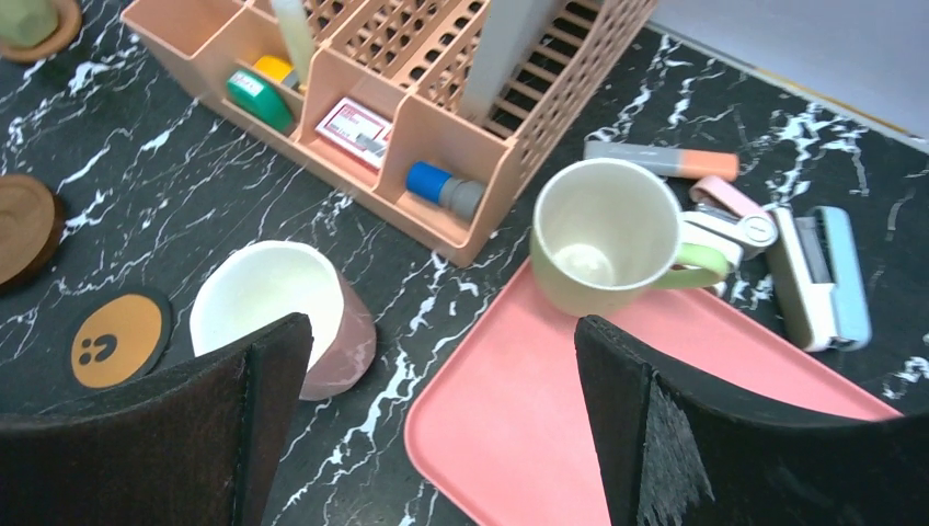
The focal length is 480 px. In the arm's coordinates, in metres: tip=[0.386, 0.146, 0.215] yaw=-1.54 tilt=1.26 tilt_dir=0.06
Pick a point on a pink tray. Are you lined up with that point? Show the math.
Pink tray: at (497, 427)
Spot straight below the gripper: (474, 399)
Offset right in the picture ≈ 0.015 m
Offset up in the picture ≈ -0.019 m
Picture right, in the arm's axes = (cos(yaw), sin(yaw)) = (cos(-1.54), sin(-1.54)) = (0.031, -1.000)
Picture up, in the arm's axes = (-sin(yaw), cos(yaw)) = (1.000, 0.031)
Move = offset right * picture right + offset up * picture up = 0.015 * (0.031, -1.000) + (-0.019) * (1.000, 0.031) = (-0.019, -0.016) m
New position = tip + move = (0.386, 0.146) + (-0.019, -0.016) = (0.367, 0.130) m
Length of the move = sqrt((-0.019)^2 + (-0.016)^2) = 0.025 m
Lined up (within 0.02 m)? 0.025 >= 0.02, so no
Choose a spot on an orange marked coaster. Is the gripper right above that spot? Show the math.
Orange marked coaster: at (121, 331)
Spot straight below the gripper: (474, 399)
Offset right in the picture ≈ -0.277 m
Offset up in the picture ≈ 0.055 m
Picture right, in the arm's axes = (cos(yaw), sin(yaw)) = (cos(-1.54), sin(-1.54)) = (0.031, -1.000)
Picture up, in the arm's axes = (-sin(yaw), cos(yaw)) = (1.000, 0.031)
Move = offset right * picture right + offset up * picture up = -0.277 * (0.031, -1.000) + 0.055 * (1.000, 0.031) = (0.046, 0.279) m
New position = tip + move = (0.386, 0.146) + (0.046, 0.279) = (0.432, 0.425) m
Length of the move = sqrt(0.046^2 + 0.279^2) = 0.283 m
Lined up (within 0.02 m)? 0.283 >= 0.02, so no
